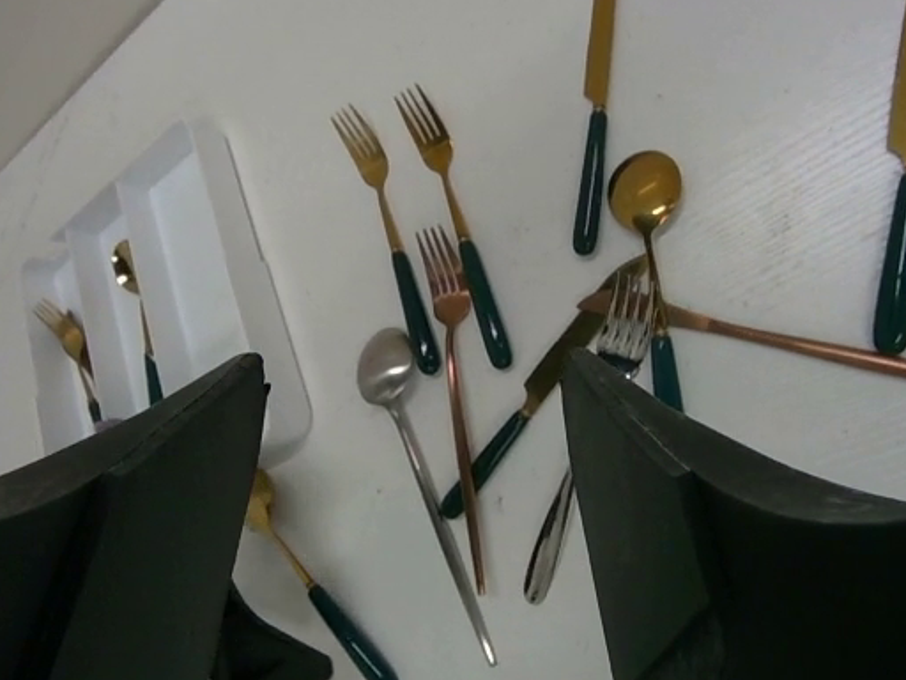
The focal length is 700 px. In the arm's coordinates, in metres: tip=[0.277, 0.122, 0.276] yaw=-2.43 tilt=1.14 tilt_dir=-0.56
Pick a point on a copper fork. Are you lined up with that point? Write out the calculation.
Copper fork: pixel (439, 257)
Going straight down, the gripper lands at: (700, 384)
Offset right in the image ~ -0.151 m
Offset up in the image ~ 0.083 m
Image right, in the arm's axes = (cos(yaw), sin(yaw)) = (cos(-2.43), sin(-2.43)) = (-0.757, -0.653)
Image up, in the arm's axes = (-sin(yaw), cos(yaw)) = (0.653, -0.757)
Move = offset right * image right + offset up * image up = -0.151 * (-0.757, -0.653) + 0.083 * (0.653, -0.757) = (0.169, 0.036) m
Goal = tip + move = (0.277, 0.122) + (0.169, 0.036) = (0.446, 0.158) m
Length of the move = sqrt(0.169**2 + 0.036**2) = 0.173 m
Lined up (within 0.02 m)? 0.173 >= 0.02, so no
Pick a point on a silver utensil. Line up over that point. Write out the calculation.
Silver utensil: pixel (384, 372)
Going straight down, the gripper lands at: (700, 384)
Offset right in the image ~ -0.192 m
Offset up in the image ~ 0.012 m
Image right, in the arm's axes = (cos(yaw), sin(yaw)) = (cos(-2.43), sin(-2.43)) = (-0.757, -0.653)
Image up, in the arm's axes = (-sin(yaw), cos(yaw)) = (0.653, -0.757)
Move = offset right * image right + offset up * image up = -0.192 * (-0.757, -0.653) + 0.012 * (0.653, -0.757) = (0.153, 0.116) m
Goal = tip + move = (0.277, 0.122) + (0.153, 0.116) = (0.430, 0.238) m
Length of the move = sqrt(0.153**2 + 0.116**2) = 0.192 m
Already lined up (within 0.02 m)? 0.192 >= 0.02, so no
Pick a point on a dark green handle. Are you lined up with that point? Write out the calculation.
Dark green handle: pixel (903, 245)
Going straight down, the gripper lands at: (700, 384)
Offset right in the image ~ 0.094 m
Offset up in the image ~ 0.059 m
Image right, in the arm's axes = (cos(yaw), sin(yaw)) = (cos(-2.43), sin(-2.43)) = (-0.757, -0.653)
Image up, in the arm's axes = (-sin(yaw), cos(yaw)) = (0.653, -0.757)
Move = offset right * image right + offset up * image up = 0.094 * (-0.757, -0.653) + 0.059 * (0.653, -0.757) = (-0.033, -0.106) m
Goal = tip + move = (0.277, 0.122) + (-0.033, -0.106) = (0.244, 0.016) m
Length of the move = sqrt((-0.033)**2 + (-0.106)**2) = 0.111 m
Lined up (within 0.02 m)? 0.111 >= 0.02, so no
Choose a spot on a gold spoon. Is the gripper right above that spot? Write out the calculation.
Gold spoon: pixel (643, 192)
Going straight down, the gripper lands at: (700, 384)
Offset right in the image ~ -0.020 m
Offset up in the image ~ 0.103 m
Image right, in the arm's axes = (cos(yaw), sin(yaw)) = (cos(-2.43), sin(-2.43)) = (-0.757, -0.653)
Image up, in the arm's axes = (-sin(yaw), cos(yaw)) = (0.653, -0.757)
Move = offset right * image right + offset up * image up = -0.020 * (-0.757, -0.653) + 0.103 * (0.653, -0.757) = (0.082, -0.065) m
Goal = tip + move = (0.277, 0.122) + (0.082, -0.065) = (0.359, 0.057) m
Length of the move = sqrt(0.082**2 + (-0.065)**2) = 0.105 m
Lined up (within 0.02 m)? 0.105 >= 0.02, so no
